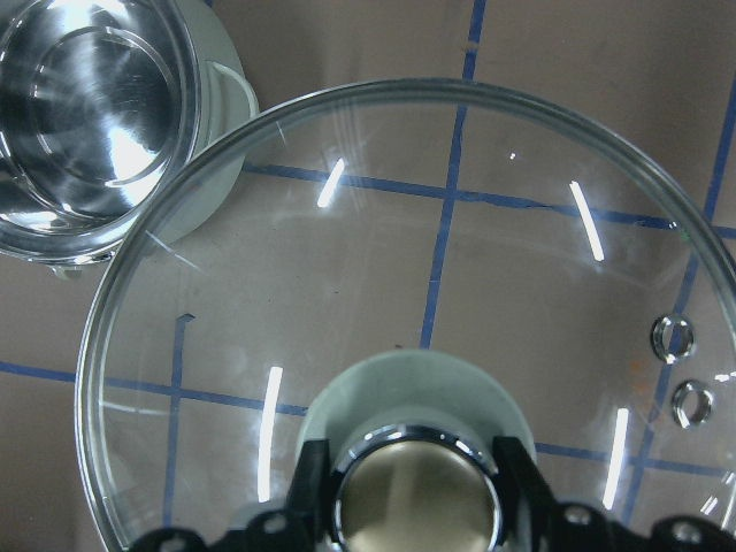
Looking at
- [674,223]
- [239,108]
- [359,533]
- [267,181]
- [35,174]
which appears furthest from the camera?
[35,174]

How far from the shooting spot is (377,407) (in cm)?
15.4

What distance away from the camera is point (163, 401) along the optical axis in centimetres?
47.6

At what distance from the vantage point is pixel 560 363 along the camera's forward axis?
51.8cm

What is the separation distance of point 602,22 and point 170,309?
446 millimetres

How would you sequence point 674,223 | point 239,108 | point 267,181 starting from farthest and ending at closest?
point 239,108 > point 267,181 > point 674,223

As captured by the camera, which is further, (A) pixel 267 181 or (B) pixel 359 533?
(A) pixel 267 181

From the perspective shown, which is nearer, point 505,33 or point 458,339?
point 505,33

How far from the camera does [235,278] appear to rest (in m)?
0.463

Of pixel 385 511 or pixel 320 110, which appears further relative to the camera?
pixel 320 110

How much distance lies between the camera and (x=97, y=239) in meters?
0.393

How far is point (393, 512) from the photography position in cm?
13.1

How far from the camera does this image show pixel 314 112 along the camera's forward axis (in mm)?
194

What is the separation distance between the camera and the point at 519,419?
0.158m

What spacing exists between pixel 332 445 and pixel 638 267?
16.13 inches

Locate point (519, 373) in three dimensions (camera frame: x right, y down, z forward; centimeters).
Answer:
(14.5, 9.5, 52.3)

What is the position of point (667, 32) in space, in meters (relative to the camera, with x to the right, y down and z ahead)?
(0.258, -0.212, 0.462)

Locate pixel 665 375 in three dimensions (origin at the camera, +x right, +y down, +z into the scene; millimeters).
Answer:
(280, 95, 508)

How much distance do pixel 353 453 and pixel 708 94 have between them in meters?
0.496

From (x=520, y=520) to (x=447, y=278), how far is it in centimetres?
38.7

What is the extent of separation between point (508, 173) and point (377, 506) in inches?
15.58

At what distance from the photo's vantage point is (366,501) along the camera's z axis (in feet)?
0.432

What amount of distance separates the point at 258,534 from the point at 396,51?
0.451 meters
